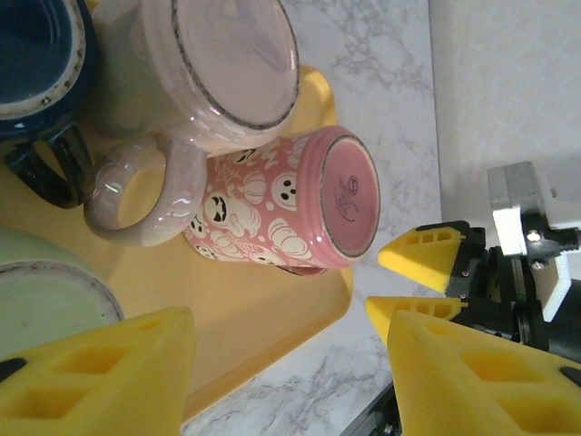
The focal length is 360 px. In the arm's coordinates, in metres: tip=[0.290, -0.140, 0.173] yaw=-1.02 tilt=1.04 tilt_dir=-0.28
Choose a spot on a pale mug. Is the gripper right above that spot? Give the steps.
Pale mug: pixel (210, 74)
Where the gripper would land: (67, 286)
Error right in the image: about 0.003 m
Error up in the image: about 0.086 m
Image right, in the arm's axes = (cos(yaw), sin(yaw)) = (cos(-1.02), sin(-1.02)) = (0.523, -0.852)
Image up, in the arm's axes = (-sin(yaw), cos(yaw)) = (0.852, 0.523)
Move = error right * image right + error up * image up = 0.003 * (0.523, -0.852) + 0.086 * (0.852, 0.523) = (0.075, 0.042) m
New position = tip + move = (0.290, -0.140) + (0.075, 0.042) = (0.365, -0.098) m
Length of the move = sqrt(0.075^2 + 0.042^2) = 0.086 m
Lined up (within 0.02 m)? 0.086 >= 0.02, so no
